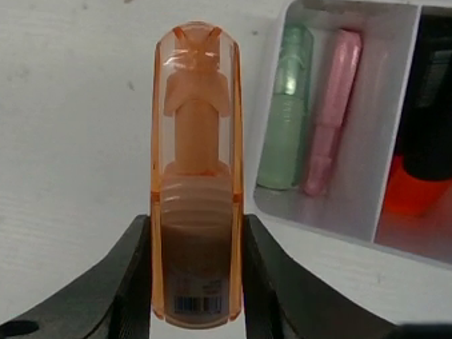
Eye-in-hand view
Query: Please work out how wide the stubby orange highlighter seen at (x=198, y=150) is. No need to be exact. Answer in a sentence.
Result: A grasp on the stubby orange highlighter seen at (x=198, y=150) requires a jaw opening of about 0.02 metres.
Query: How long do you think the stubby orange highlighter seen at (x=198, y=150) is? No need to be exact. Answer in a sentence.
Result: The estimated length of the stubby orange highlighter seen at (x=198, y=150) is 0.08 metres.
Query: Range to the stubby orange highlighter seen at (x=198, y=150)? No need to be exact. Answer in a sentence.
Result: Measured from the camera, the stubby orange highlighter seen at (x=198, y=150) is 0.13 metres away.
